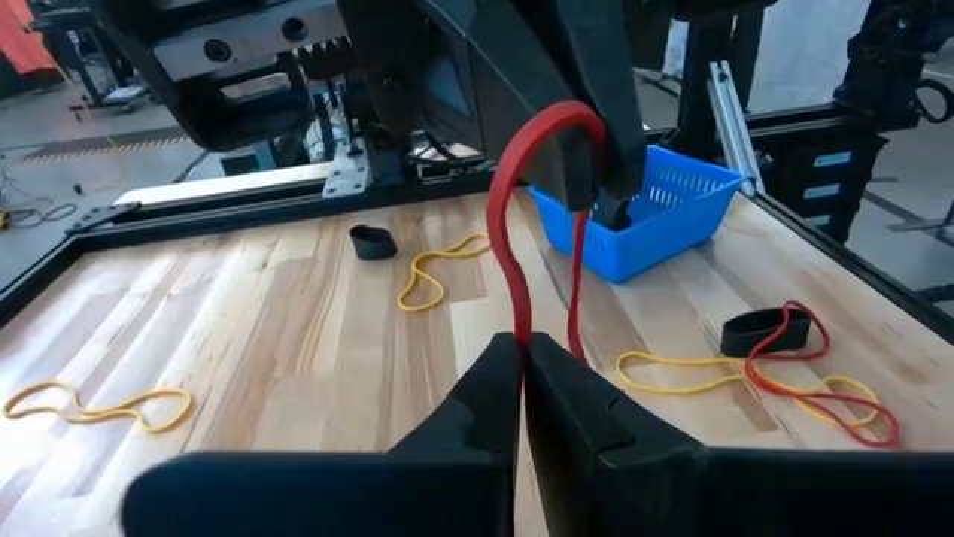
The along-axis distance from the fingertips to the blue basket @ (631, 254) works out to 26.2 cm.
To grasp the blue basket, the jaws have to slide right.
